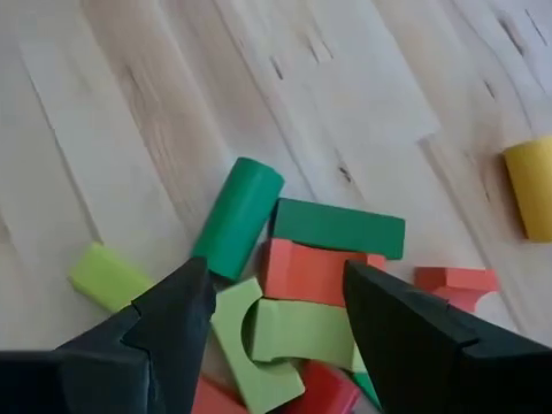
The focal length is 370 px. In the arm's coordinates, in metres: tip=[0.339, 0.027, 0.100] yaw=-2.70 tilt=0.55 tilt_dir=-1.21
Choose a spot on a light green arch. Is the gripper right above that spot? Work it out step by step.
Light green arch: at (273, 327)
Where the gripper would land: (261, 274)
Gap right in the image ≈ 0.006 m
Gap up in the image ≈ -0.025 m
Image right, in the arm's axes = (cos(yaw), sin(yaw)) = (cos(-2.70), sin(-2.70)) = (-0.904, -0.427)
Image up, in the arm's axes = (-sin(yaw), cos(yaw)) = (0.427, -0.904)
Move = gap right × image right + gap up × image up = 0.006 × (-0.904, -0.427) + (-0.025) × (0.427, -0.904) = (-0.016, 0.020) m
Goal = tip + move = (0.339, 0.027) + (-0.016, 0.020) = (0.323, 0.047) m
Distance to move = √((-0.016)² + 0.020²) = 0.026 m
Lined up (within 0.02 m)? 0.026 ≥ 0.02, so no
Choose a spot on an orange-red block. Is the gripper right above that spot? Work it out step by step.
Orange-red block: at (301, 274)
Where the gripper would land: (261, 274)
Gap right in the image ≈ 0.023 m
Gap up in the image ≈ 0.001 m
Image right, in the arm's axes = (cos(yaw), sin(yaw)) = (cos(-2.70), sin(-2.70)) = (-0.904, -0.427)
Image up, in the arm's axes = (-sin(yaw), cos(yaw)) = (0.427, -0.904)
Move = gap right × image right + gap up × image up = 0.023 × (-0.904, -0.427) + 0.001 × (0.427, -0.904) = (-0.020, -0.011) m
Goal = tip + move = (0.339, 0.027) + (-0.020, -0.011) = (0.319, 0.016) m
Distance to move = √((-0.020)² + (-0.011)²) = 0.023 m
Lined up (within 0.02 m)? 0.023 ≥ 0.02, so no
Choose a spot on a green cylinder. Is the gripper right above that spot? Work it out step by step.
Green cylinder: at (236, 217)
Where the gripper would land: (261, 274)
Gap right in the image ≈ -0.013 m
Gap up in the image ≈ 0.029 m
Image right, in the arm's axes = (cos(yaw), sin(yaw)) = (cos(-2.70), sin(-2.70)) = (-0.904, -0.427)
Image up, in the arm's axes = (-sin(yaw), cos(yaw)) = (0.427, -0.904)
Move = gap right × image right + gap up × image up = -0.013 × (-0.904, -0.427) + 0.029 × (0.427, -0.904) = (0.024, -0.021) m
Goal = tip + move = (0.339, 0.027) + (0.024, -0.021) = (0.363, 0.006) m
Distance to move = √(0.024² + (-0.021)²) = 0.032 m
Lined up (within 0.02 m)? 0.032 ≥ 0.02, so no
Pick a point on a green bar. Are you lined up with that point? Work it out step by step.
Green bar: at (337, 227)
Where the gripper would land: (261, 274)
Gap right in the image ≈ 0.044 m
Gap up in the image ≈ 0.027 m
Image right, in the arm's axes = (cos(yaw), sin(yaw)) = (cos(-2.70), sin(-2.70)) = (-0.904, -0.427)
Image up, in the arm's axes = (-sin(yaw), cos(yaw)) = (0.427, -0.904)
Move = gap right × image right + gap up × image up = 0.044 × (-0.904, -0.427) + 0.027 × (0.427, -0.904) = (-0.028, -0.043) m
Goal = tip + move = (0.339, 0.027) + (-0.028, -0.043) = (0.311, -0.016) m
Distance to move = √((-0.028)² + (-0.043)²) = 0.051 m
Lined up (within 0.02 m)? 0.051 ≥ 0.02, so no
